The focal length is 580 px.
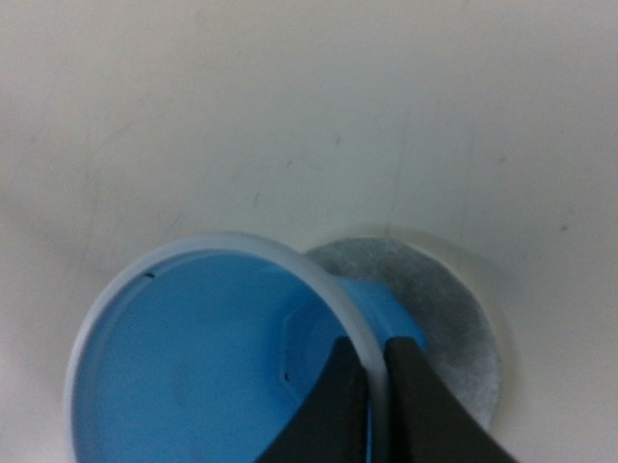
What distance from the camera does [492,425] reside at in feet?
0.596

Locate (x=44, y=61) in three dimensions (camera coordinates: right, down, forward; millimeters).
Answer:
(-107, -69, 241)

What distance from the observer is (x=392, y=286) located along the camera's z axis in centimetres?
18.8

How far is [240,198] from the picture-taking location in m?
0.213

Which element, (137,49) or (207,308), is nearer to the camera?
(207,308)

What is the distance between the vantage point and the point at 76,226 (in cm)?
23.1

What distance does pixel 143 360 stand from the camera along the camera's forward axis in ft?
0.531

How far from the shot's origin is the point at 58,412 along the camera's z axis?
0.225 meters

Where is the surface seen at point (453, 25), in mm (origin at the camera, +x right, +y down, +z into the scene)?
(49, -70, 197)

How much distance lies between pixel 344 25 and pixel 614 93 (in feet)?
0.306

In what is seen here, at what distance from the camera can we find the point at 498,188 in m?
0.189

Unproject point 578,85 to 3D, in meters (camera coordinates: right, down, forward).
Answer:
(0.087, -0.047, 0.186)

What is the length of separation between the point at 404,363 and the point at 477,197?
0.335ft

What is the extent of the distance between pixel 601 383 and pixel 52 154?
0.215 metres

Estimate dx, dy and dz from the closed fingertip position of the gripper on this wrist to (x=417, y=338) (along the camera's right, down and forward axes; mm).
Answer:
(22, 1, 64)

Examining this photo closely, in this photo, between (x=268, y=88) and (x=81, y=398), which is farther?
(x=268, y=88)

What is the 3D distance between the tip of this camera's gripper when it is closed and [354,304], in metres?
0.062

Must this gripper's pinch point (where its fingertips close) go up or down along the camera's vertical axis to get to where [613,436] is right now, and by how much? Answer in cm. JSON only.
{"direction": "down", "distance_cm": 3.0}

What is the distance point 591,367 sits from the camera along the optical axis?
17.7cm

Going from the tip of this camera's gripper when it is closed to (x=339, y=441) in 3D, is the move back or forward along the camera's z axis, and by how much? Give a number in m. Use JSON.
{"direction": "back", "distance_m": 0.040}

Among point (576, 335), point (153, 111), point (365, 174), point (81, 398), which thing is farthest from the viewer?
point (153, 111)

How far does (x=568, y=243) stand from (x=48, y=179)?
0.638ft

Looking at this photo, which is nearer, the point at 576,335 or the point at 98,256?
the point at 576,335

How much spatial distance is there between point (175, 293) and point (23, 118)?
122 millimetres

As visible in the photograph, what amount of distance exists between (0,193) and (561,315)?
0.711ft

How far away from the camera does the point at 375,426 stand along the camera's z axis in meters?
0.102

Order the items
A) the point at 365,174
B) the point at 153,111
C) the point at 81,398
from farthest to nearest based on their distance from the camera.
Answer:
the point at 153,111 → the point at 365,174 → the point at 81,398
